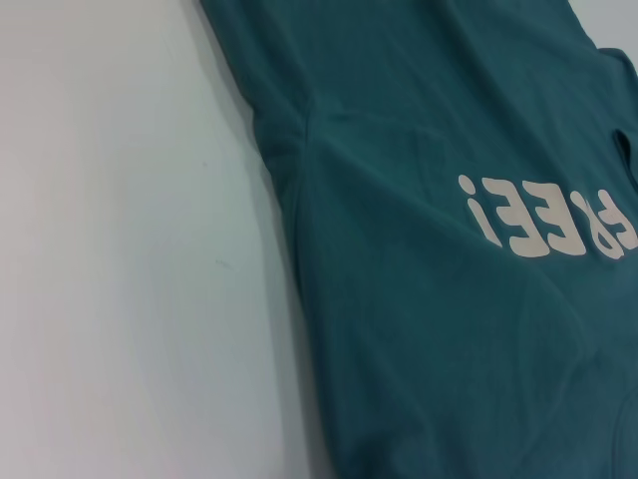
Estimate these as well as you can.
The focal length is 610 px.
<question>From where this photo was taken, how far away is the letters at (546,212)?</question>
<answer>37.6 cm.</answer>
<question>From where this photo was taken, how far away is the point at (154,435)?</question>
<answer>18.2 cm.</answer>
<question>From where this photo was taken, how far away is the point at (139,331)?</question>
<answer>19.7 cm.</answer>
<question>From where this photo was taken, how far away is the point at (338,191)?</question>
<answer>26.3 cm.</answer>
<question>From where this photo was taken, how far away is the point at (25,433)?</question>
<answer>16.4 cm.</answer>
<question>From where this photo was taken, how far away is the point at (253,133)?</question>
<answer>27.8 cm.</answer>
